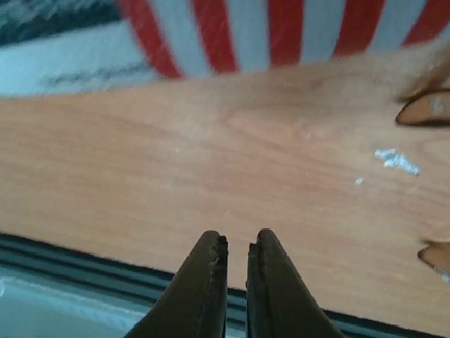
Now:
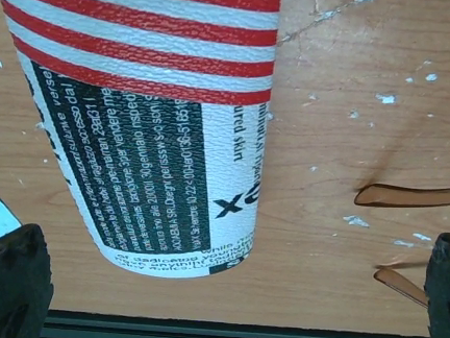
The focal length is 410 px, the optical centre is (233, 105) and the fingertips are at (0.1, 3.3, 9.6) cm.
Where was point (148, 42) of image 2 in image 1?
out of view
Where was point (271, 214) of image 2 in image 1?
[257, 134]
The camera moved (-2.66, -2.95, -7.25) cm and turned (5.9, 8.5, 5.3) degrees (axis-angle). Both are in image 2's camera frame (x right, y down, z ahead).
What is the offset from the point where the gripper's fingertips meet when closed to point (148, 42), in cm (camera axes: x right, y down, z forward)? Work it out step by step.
In image 1: out of view, so can't triangulate
Depth ≈ 8.3 cm
Right of the camera = (x - centre x) × depth / focal length = (148 - 233) × 8.3 / 410 = -1.7 cm
Down from the camera = (y - centre y) × depth / focal length = (42 - 105) × 8.3 / 410 = -1.3 cm
From the fingertips = (right, down, depth) - fingertips = (-1.7, -1.3, 8.3) - (0.1, 3.3, 9.6) = (-1.8, -4.6, -1.3) cm
Between the fingers? no
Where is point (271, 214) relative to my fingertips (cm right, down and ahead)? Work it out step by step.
In image 1: (257, 134)
Lens distortion: small
Without the rotation = (257, 134) rotated by (-5.9, -8.5, -5.3) degrees = (201, 177)
Parallax in x = 201 - 271 = -70 px
Pixels from centre = 201 - 233 = -32 px
Depth = (focal length × move right - pixels from centre × move ahead) / parallax = (410 × (-2.66) - (-32) × (-7.25)) / (-70) = (-1090.6 - 232) / (-70) = -1322.6 / (-70) = 18.9 cm
Right of the camera = (x - centre x) × depth / focal length = (271 - 233) × 18.9 / 410 = 1.8 cm
Down from the camera = (y - centre y) × depth / focal length = (214 - 105) × 18.9 / 410 = 5.0 cm
From the fingertips = (right, down, depth) - fingertips = (1.8, 5.0, 18.9) - (0.1, 3.3, 9.6) = (1.7, 1.7, 9.3) cm
Between the fingers? no
